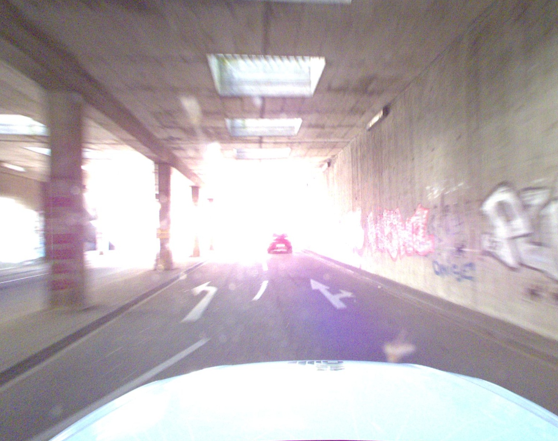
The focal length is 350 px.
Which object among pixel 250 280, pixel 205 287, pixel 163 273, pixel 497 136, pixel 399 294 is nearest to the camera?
pixel 497 136

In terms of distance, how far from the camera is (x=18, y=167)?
18208 mm

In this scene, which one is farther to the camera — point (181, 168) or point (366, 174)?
point (181, 168)

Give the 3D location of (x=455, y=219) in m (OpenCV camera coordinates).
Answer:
(3.32, -0.01, 6.29)

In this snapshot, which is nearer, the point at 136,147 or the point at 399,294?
the point at 399,294

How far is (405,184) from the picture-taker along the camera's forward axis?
867cm

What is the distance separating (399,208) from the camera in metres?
9.08

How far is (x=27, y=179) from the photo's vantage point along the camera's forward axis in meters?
19.1

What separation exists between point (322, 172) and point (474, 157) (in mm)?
13544

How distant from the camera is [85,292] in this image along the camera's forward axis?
7.16 m

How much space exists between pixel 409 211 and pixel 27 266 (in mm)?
19513

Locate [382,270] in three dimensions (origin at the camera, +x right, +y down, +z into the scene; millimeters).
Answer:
(3226, 1506, 10429)

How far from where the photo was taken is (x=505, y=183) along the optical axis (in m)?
5.06

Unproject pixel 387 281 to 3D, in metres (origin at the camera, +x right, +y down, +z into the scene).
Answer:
(3.19, 1.74, 9.86)

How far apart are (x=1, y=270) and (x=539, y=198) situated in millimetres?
20902

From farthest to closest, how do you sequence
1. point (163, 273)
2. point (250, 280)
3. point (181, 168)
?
point (181, 168) → point (163, 273) → point (250, 280)

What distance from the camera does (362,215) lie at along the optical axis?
12.3 m

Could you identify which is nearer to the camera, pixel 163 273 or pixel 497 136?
pixel 497 136

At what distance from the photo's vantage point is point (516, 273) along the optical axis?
190 inches

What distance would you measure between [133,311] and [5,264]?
46.1 ft

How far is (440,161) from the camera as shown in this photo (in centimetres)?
695

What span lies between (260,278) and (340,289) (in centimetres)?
344

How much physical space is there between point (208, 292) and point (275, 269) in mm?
5554
